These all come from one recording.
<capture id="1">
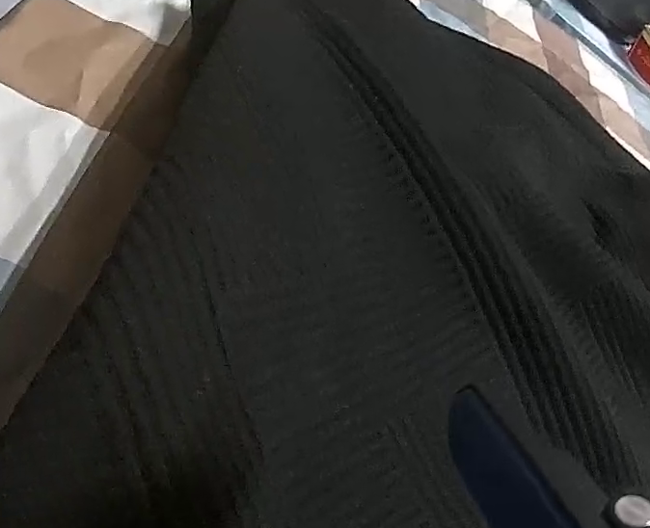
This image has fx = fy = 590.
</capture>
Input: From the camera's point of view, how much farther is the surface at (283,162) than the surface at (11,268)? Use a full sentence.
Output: From the camera, the surface at (283,162) is more distant than the surface at (11,268) by 6 cm.
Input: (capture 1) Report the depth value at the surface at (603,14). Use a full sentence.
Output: The depth of the surface at (603,14) is 113 cm.
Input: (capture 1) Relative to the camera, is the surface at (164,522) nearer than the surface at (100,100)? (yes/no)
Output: yes
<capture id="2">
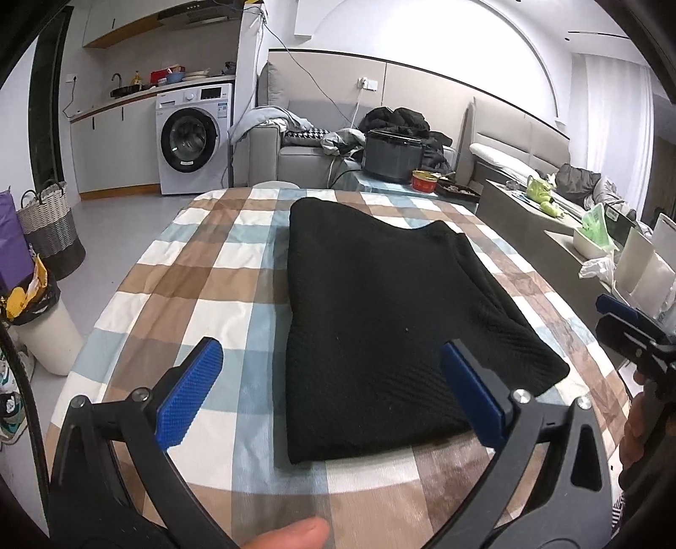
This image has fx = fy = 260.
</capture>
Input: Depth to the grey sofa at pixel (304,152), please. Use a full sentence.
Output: Along the camera's viewing axis, the grey sofa at pixel (304,152) is 182 cm out.
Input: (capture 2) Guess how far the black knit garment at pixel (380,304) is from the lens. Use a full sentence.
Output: Measured from the camera, the black knit garment at pixel (380,304) is 29 cm away.
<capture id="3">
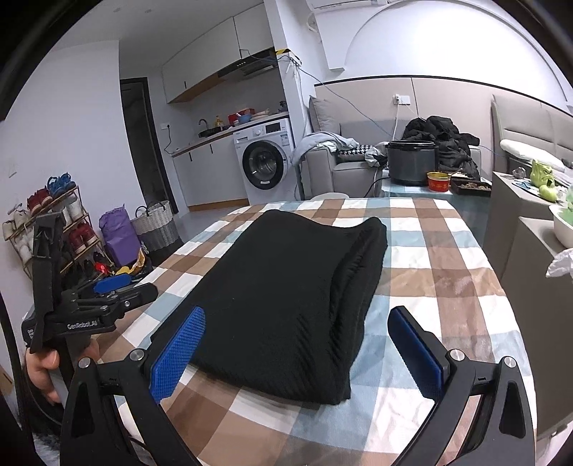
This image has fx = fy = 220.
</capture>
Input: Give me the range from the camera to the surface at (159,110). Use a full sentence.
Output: Looking through the camera, the surface at (159,110) is about 217 cm away.
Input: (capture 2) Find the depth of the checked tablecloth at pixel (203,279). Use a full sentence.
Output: From where the picture was taken, the checked tablecloth at pixel (203,279) is about 34 cm away.
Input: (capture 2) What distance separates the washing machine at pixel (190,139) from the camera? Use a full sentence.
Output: From the lens, the washing machine at pixel (190,139) is about 181 cm away.
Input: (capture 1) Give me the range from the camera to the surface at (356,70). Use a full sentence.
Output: The camera is separated from the surface at (356,70) by 30 cm.
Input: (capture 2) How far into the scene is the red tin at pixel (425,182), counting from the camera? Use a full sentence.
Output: The range from the camera to the red tin at pixel (425,182) is 120 cm.
